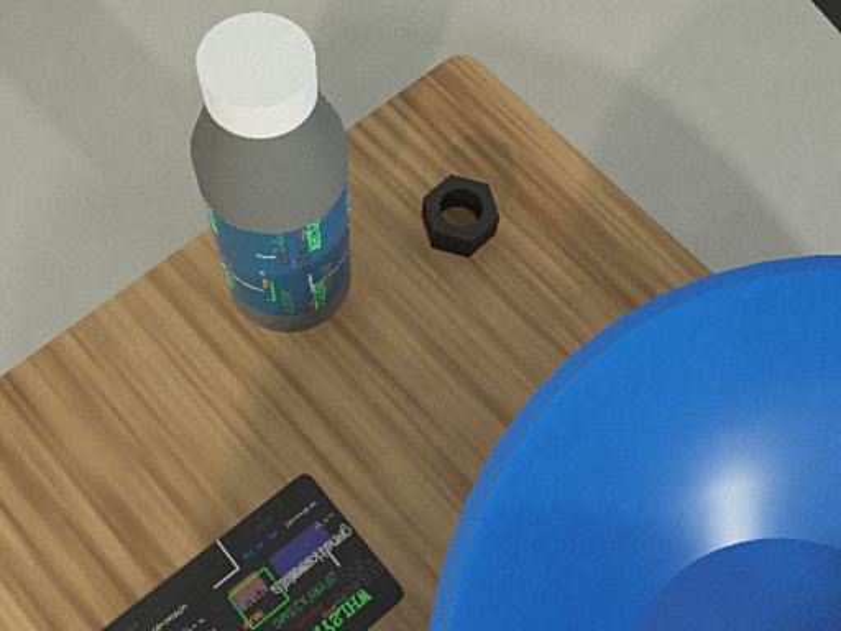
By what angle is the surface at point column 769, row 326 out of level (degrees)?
around 64°

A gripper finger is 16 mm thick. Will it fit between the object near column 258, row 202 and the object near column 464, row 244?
yes

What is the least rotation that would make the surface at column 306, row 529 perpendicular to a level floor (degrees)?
around 90°

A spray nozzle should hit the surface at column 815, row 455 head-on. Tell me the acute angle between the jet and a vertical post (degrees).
around 40°

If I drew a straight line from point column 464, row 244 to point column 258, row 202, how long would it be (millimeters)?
around 108 mm

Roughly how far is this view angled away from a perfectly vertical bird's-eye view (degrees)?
around 24°

